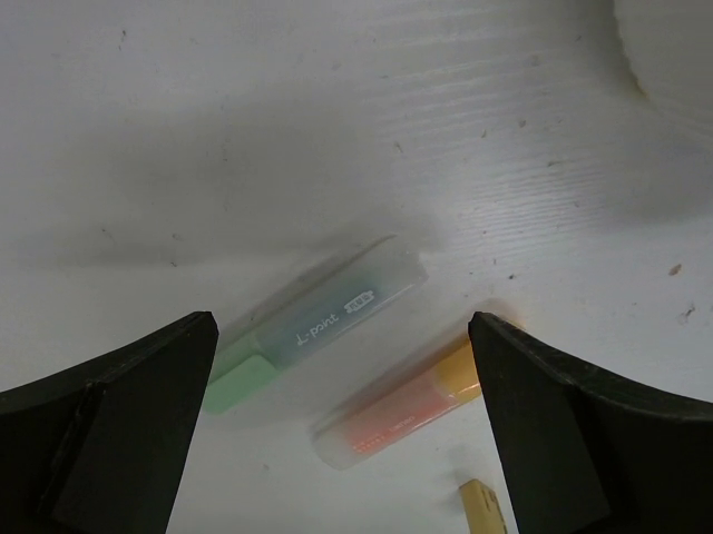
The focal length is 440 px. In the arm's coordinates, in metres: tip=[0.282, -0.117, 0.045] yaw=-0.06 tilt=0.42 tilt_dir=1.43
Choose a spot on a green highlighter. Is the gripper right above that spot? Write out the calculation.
Green highlighter: at (384, 272)
Where the gripper would land: (342, 285)
Error right in the picture ≈ 0.017 m
Error up in the picture ≈ 0.004 m
Picture right, in the arm's axes = (cos(yaw), sin(yaw)) = (cos(-0.06), sin(-0.06)) = (0.998, -0.060)
Picture up, in the arm's axes = (-sin(yaw), cos(yaw)) = (0.060, 0.998)
Move = error right × picture right + error up × picture up = 0.017 × (0.998, -0.060) + 0.004 × (0.060, 0.998) = (0.017, 0.003) m
Goal = tip + move = (0.282, -0.117) + (0.017, 0.003) = (0.299, -0.114) m
Length of the move = √(0.017² + 0.003²) = 0.017 m
Lined up (within 0.02 m)? 0.017 < 0.02, so yes
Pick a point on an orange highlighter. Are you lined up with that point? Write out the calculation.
Orange highlighter: at (449, 384)
Where the gripper would land: (342, 285)
Error right in the picture ≈ 0.045 m
Error up in the picture ≈ -0.046 m
Picture right, in the arm's axes = (cos(yaw), sin(yaw)) = (cos(-0.06), sin(-0.06)) = (0.998, -0.060)
Picture up, in the arm's axes = (-sin(yaw), cos(yaw)) = (0.060, 0.998)
Move = error right × picture right + error up × picture up = 0.045 × (0.998, -0.060) + (-0.046) × (0.060, 0.998) = (0.042, -0.049) m
Goal = tip + move = (0.282, -0.117) + (0.042, -0.049) = (0.324, -0.166) m
Length of the move = √(0.042² + (-0.049)²) = 0.065 m
Lined up (within 0.02 m)? 0.065 ≥ 0.02, so no
